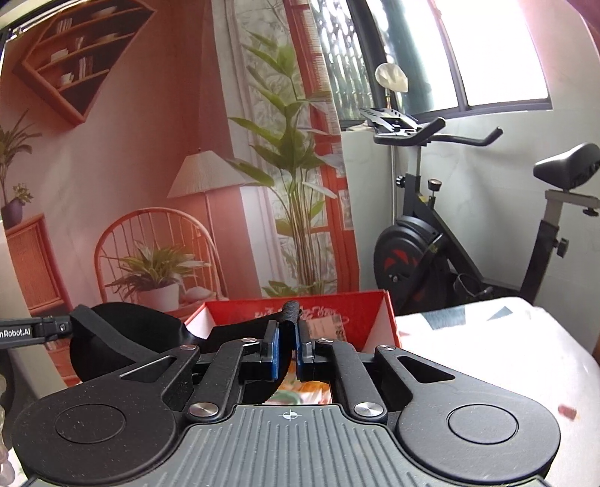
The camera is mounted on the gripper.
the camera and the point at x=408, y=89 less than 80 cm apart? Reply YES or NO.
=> NO
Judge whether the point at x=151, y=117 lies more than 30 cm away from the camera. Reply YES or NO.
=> YES
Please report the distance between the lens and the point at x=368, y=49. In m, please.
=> It's 1.308 m away.
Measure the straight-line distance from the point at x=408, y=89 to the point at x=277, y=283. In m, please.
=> About 1.318 m.
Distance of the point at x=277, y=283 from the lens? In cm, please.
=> Its depth is about 95.3 cm.
